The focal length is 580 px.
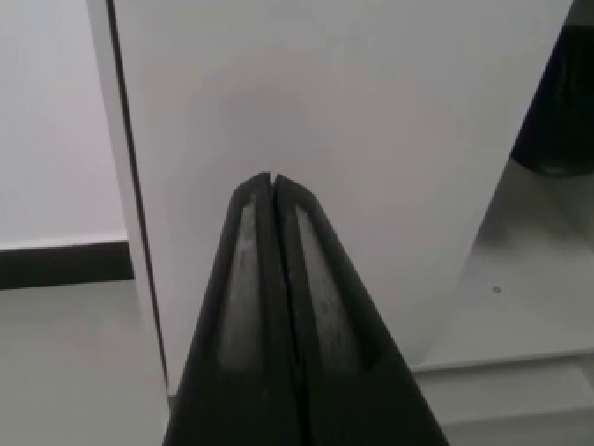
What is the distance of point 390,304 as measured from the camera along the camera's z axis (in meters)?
0.403

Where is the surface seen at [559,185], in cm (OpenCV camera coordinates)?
(27.0, -3.9, 63.7)

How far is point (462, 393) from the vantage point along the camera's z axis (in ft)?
1.918

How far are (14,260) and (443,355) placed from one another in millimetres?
455

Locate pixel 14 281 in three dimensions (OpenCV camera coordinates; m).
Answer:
(-0.325, 0.067, 0.632)

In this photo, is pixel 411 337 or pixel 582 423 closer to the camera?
pixel 411 337

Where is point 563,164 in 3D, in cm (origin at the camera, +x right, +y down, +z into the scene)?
(16.4, -3.7, 38.4)

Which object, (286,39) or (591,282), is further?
(591,282)

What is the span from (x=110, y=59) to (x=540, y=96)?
31.5 centimetres

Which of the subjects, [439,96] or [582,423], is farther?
[582,423]

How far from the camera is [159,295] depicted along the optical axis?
13.36 inches

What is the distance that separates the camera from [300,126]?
279 mm

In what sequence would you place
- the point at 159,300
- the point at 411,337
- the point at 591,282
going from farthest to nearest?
the point at 591,282 > the point at 411,337 > the point at 159,300

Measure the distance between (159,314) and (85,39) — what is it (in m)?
0.259

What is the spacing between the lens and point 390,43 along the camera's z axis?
26.1 centimetres

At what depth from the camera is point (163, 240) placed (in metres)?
0.309

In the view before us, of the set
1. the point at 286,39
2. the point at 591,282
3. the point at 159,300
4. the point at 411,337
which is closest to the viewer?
the point at 286,39

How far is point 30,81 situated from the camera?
1.591 ft

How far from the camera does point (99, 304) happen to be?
25.33 inches

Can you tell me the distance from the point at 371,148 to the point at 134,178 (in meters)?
0.120

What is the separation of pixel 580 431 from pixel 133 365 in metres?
0.449

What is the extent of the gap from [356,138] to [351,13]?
6.6 centimetres

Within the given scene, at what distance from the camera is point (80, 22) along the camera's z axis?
458 mm
